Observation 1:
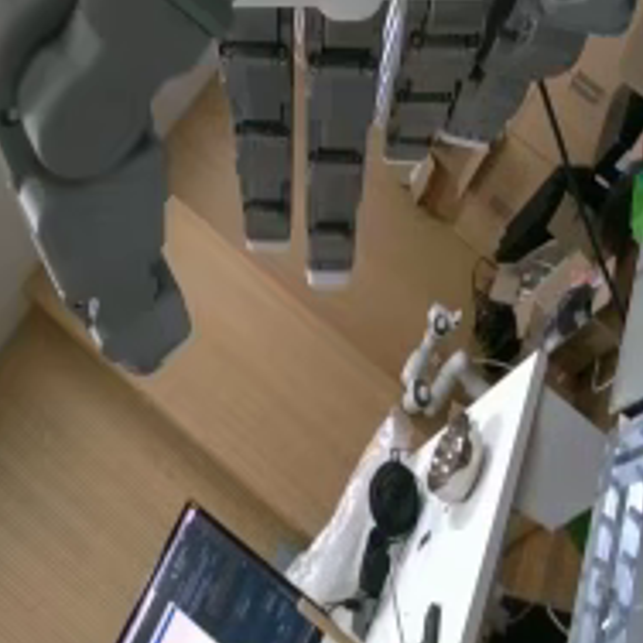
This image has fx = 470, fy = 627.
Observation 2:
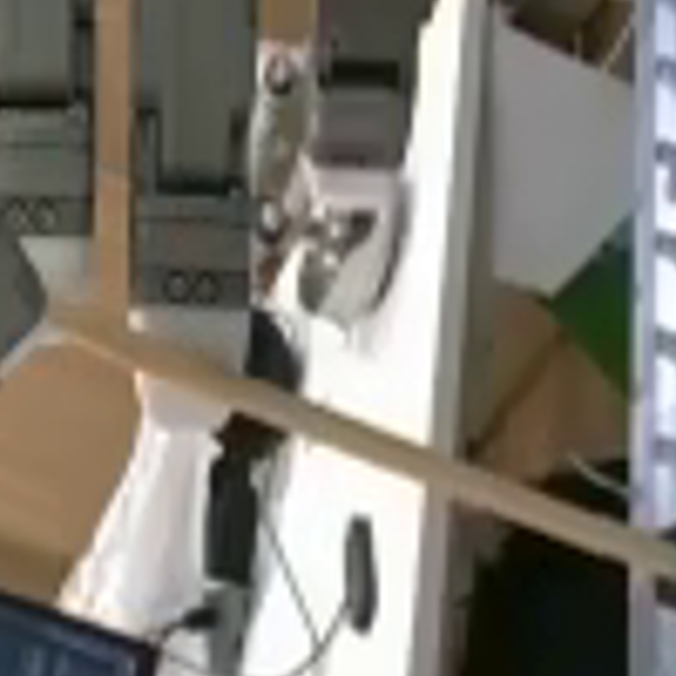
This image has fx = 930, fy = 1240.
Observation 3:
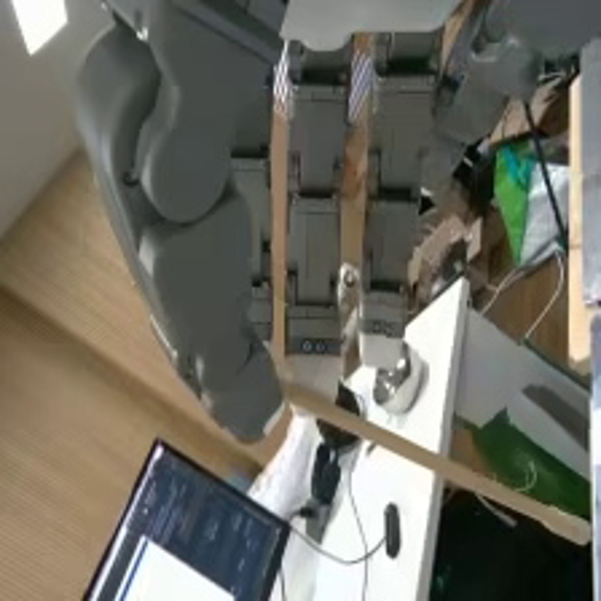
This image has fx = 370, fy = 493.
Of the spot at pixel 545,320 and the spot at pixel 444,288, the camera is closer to the spot at pixel 545,320.
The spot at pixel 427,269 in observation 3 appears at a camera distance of 2.19 m.
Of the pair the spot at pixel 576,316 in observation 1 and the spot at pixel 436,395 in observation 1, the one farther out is the spot at pixel 436,395 in observation 1.
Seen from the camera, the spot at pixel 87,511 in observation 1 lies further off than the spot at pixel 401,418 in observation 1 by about 1.33 m.
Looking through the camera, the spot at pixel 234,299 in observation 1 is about 2.81 m away.
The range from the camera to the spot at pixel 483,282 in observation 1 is 3.46 m.
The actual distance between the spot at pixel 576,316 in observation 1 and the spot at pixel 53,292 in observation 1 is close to 2.69 m.
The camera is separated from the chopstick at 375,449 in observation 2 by 0.17 m.
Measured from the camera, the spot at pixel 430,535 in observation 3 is 0.51 m away.
